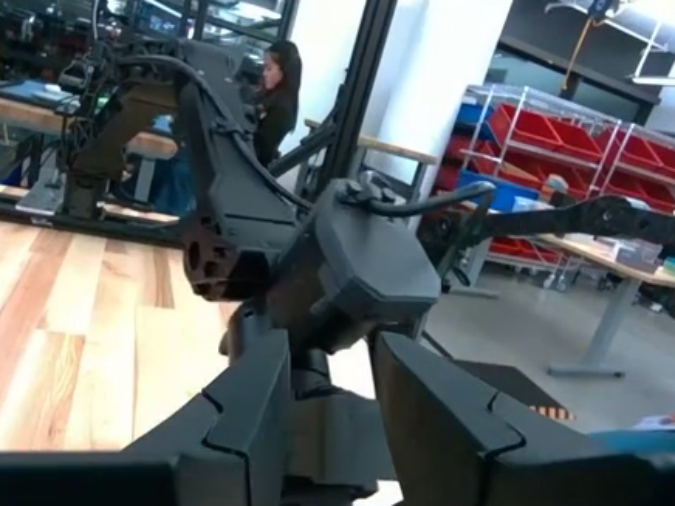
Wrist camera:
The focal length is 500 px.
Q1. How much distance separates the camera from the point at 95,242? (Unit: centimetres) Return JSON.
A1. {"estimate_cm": 66}

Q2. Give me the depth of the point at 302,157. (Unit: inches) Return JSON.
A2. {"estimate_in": 30}

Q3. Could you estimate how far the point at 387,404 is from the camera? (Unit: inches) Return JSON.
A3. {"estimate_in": 4}

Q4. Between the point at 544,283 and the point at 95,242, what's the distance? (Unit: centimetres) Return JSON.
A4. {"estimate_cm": 484}

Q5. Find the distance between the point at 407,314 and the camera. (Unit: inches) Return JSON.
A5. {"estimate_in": 9}

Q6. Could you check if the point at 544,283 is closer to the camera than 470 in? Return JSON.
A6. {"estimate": true}

